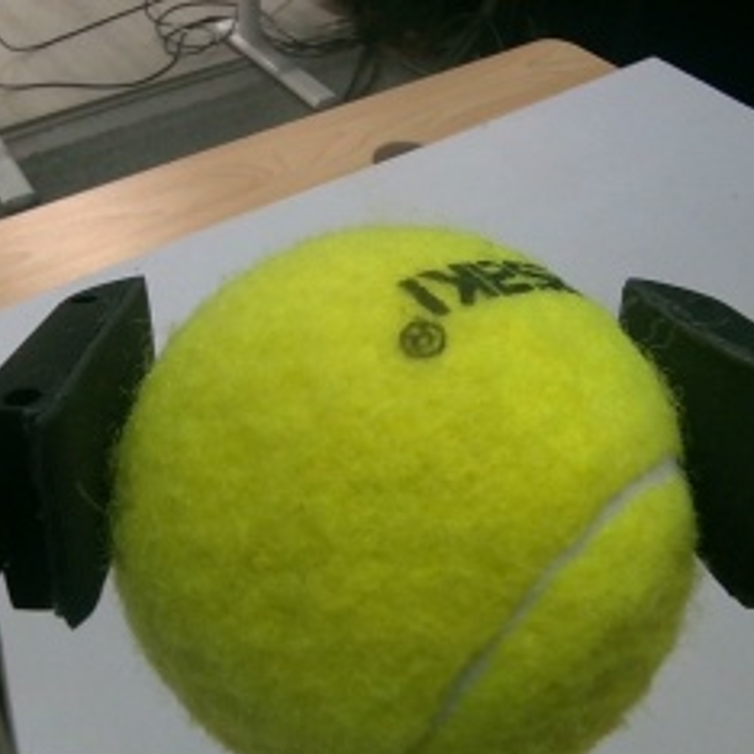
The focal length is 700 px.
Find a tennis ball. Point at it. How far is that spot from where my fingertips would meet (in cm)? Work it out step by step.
Where the fingertips would meet: pixel (368, 356), depth ~ 10.8 cm
Tennis ball: pixel (401, 530), depth ~ 6.7 cm
Forward = object depth - fingertip depth = 6.7 - 10.8 = -4.1 cm
Right of the fingertips ~ 0.1 cm
Down from the fingertips ~ 1.8 cm
Straight-line distance = sqrt(forward**2 + right**2 + down**2) = sqrt((-4.1)**2 + 0.1**2 + 1.8**2) = 4.5 cm
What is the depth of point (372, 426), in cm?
6.8
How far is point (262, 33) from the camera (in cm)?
196.3
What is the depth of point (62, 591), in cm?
8.2
